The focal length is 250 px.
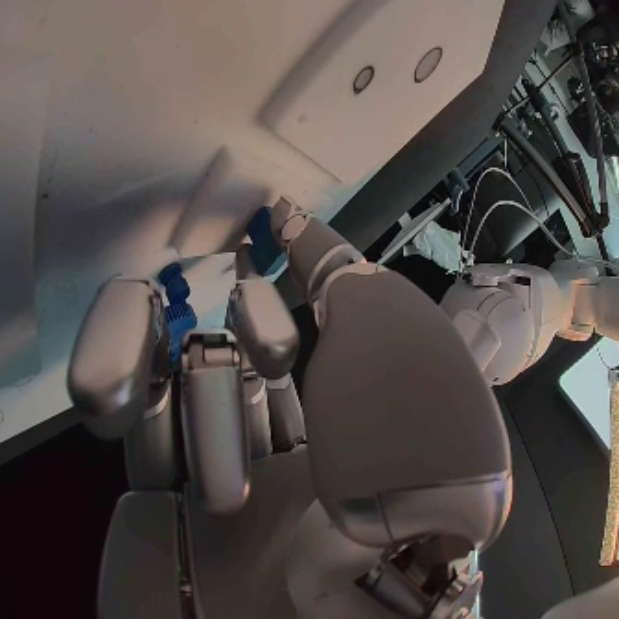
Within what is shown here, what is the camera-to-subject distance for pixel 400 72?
0.324 feet

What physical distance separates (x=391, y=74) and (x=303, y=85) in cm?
5.2

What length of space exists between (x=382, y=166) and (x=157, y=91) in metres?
0.20

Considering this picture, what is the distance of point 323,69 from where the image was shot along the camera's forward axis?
75 mm

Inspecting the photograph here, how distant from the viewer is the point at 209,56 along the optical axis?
5.4 centimetres

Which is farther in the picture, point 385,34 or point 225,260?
point 225,260

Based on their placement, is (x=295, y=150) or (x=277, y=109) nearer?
(x=277, y=109)

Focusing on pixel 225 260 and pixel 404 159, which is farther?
pixel 404 159

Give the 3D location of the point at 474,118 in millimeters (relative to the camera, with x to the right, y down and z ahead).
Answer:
(241, -222, 275)

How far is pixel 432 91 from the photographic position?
0.443 feet

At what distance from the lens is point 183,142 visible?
7.2 cm

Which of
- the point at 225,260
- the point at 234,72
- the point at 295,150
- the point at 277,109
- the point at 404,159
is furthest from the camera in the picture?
the point at 404,159

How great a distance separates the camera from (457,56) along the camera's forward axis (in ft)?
0.36

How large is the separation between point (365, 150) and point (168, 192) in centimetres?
12.5

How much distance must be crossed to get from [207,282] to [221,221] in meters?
0.07

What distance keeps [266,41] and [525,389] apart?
278.0 cm

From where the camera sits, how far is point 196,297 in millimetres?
177

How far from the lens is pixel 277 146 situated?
106 mm

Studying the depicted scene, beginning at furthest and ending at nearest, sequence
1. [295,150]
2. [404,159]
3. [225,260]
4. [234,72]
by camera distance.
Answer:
[404,159] > [225,260] > [295,150] > [234,72]

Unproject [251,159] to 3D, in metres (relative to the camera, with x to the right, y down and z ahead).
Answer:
(-0.025, -0.052, 0.098)

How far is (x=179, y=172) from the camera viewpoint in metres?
0.08

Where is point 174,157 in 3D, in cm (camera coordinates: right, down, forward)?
(-4.8, -4.3, 7.4)

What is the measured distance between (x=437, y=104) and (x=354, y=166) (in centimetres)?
9.0
